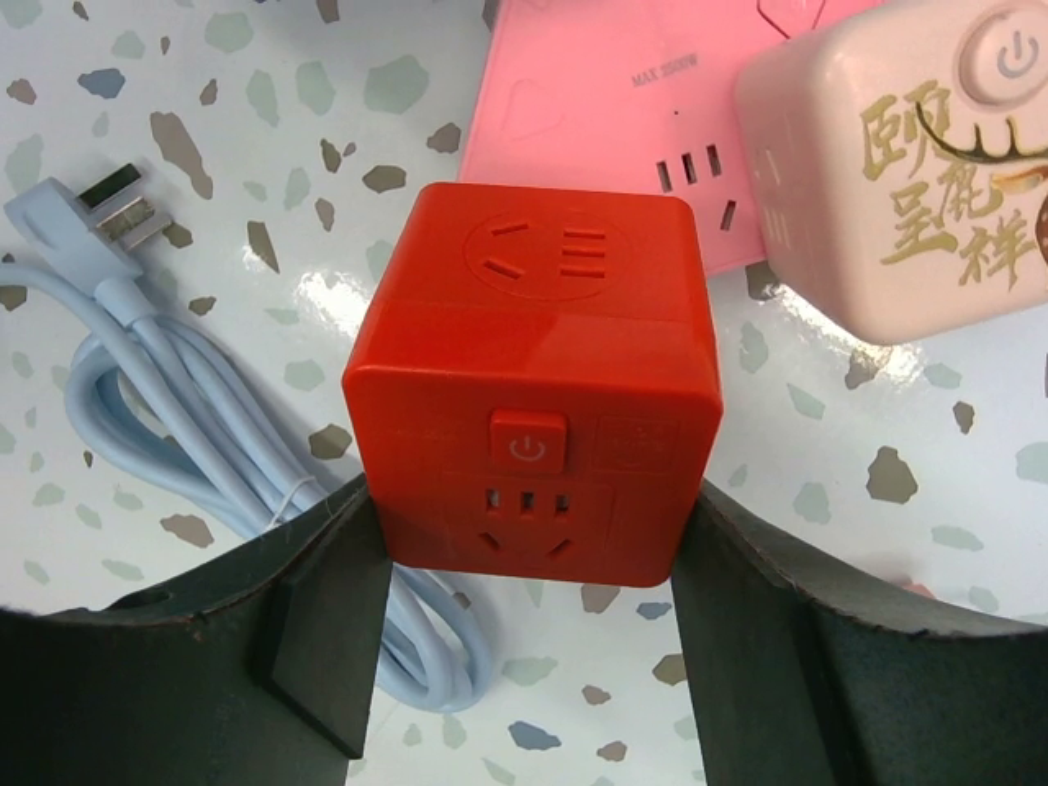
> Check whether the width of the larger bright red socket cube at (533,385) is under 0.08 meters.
Yes.
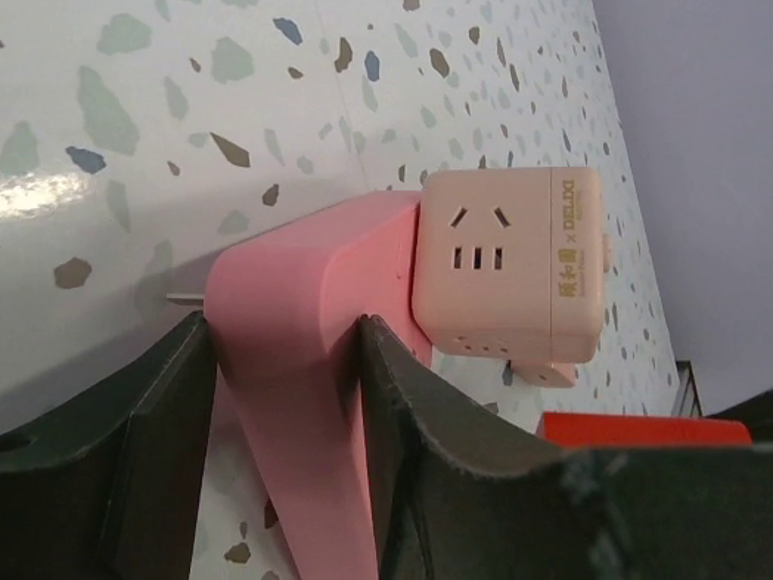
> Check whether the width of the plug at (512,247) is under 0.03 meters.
No.
